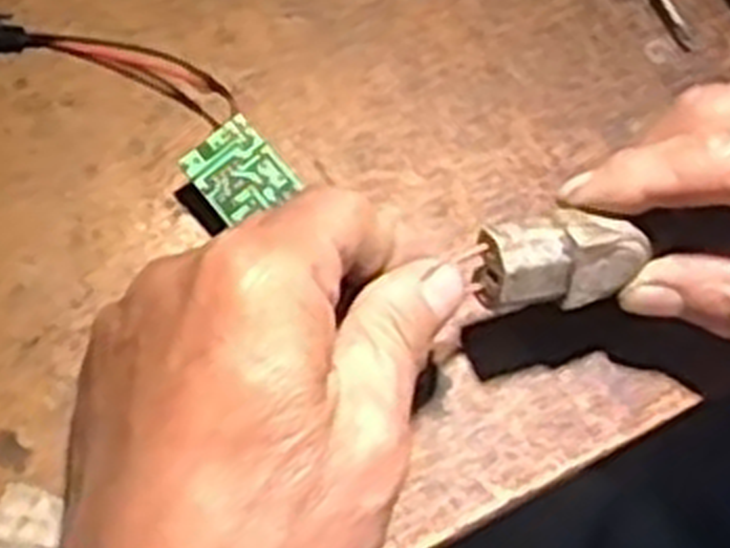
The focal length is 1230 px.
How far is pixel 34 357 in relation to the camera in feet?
1.102

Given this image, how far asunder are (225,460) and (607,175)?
0.137m

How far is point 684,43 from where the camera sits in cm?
40.9

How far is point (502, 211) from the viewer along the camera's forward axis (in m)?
0.378

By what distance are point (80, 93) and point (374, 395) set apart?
0.143m

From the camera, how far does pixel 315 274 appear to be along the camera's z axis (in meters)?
0.284

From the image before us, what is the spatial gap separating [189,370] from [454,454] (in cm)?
10.3

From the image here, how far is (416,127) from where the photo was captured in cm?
38.0

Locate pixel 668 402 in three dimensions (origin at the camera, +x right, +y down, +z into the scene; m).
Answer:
(0.084, 0.035, 0.363)

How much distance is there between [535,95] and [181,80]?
4.38 inches

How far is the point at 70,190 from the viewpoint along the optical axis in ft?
1.166

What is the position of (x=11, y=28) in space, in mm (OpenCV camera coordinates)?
(-108, -75, 361)

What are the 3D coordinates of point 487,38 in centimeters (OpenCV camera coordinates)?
(3.9, -7.5, 39.6)

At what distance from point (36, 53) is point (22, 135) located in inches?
1.08

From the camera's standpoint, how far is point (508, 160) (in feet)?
1.257

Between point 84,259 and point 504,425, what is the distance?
0.127 metres

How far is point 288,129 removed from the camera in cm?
37.4

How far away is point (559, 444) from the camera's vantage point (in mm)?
355
